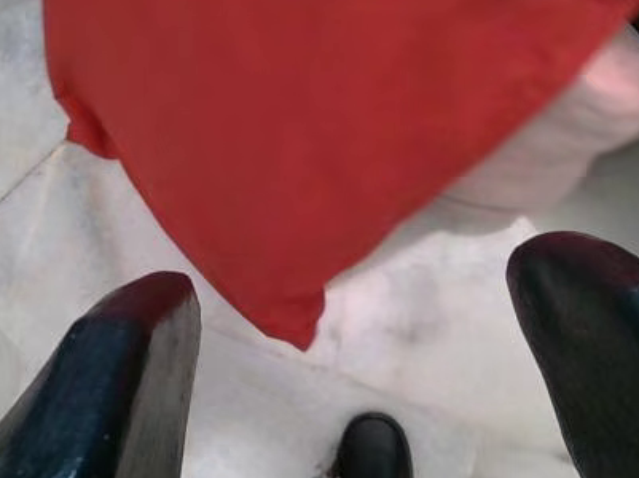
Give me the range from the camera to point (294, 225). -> approximately 41.1 cm
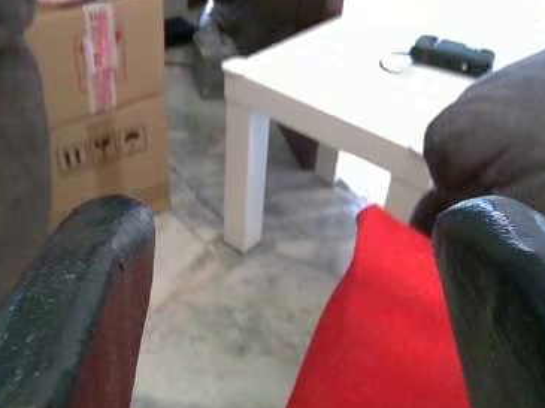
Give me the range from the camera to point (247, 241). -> approximately 101.5 cm
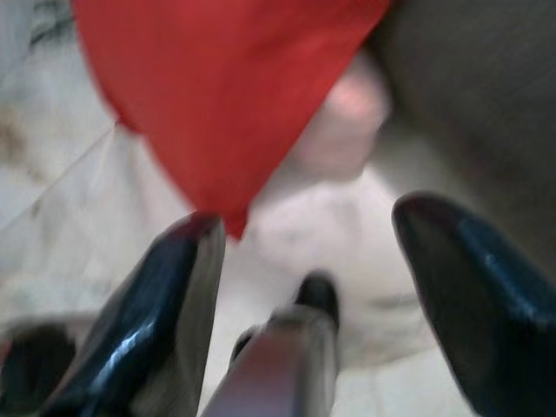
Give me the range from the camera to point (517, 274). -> approximately 6.1 cm
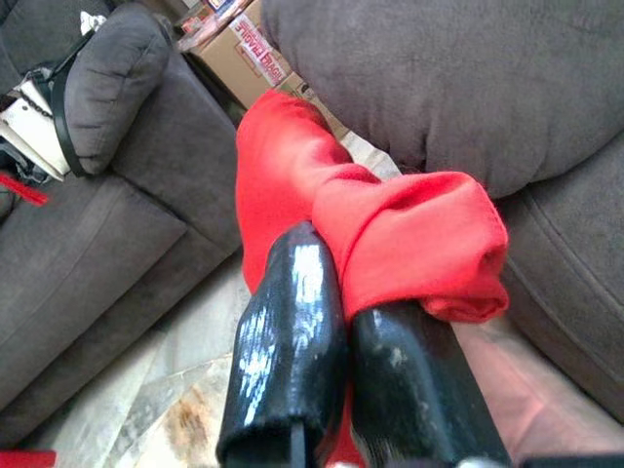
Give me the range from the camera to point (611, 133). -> approximately 19.0 cm
